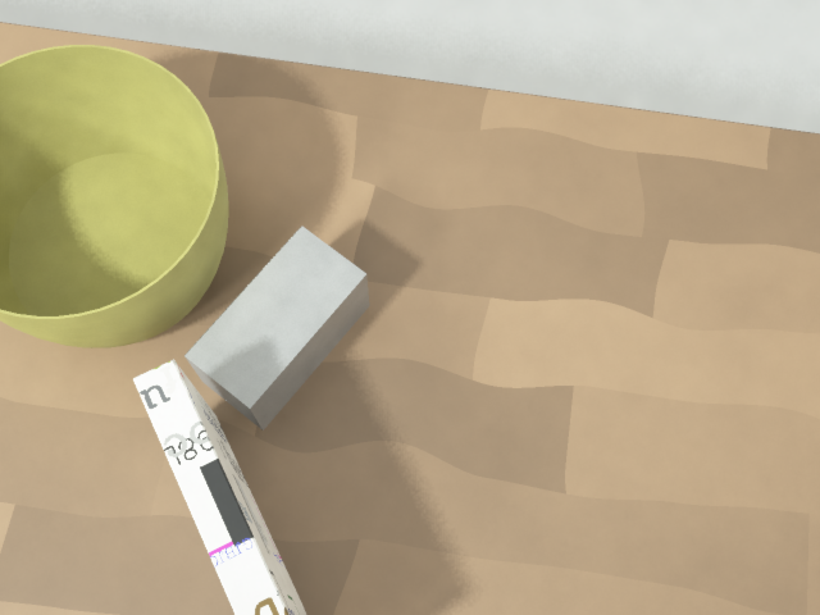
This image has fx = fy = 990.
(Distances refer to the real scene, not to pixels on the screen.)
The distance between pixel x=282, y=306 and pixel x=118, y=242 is 4.8 inches.
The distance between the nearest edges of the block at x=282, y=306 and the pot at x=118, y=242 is 0.8 inches.
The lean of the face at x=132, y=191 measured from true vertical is 90 deg.
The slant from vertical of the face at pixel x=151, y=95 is 5 deg.
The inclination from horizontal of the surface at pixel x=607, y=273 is 0 deg.
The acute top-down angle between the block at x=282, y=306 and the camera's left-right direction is 52 deg.
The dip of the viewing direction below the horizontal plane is 70 deg.
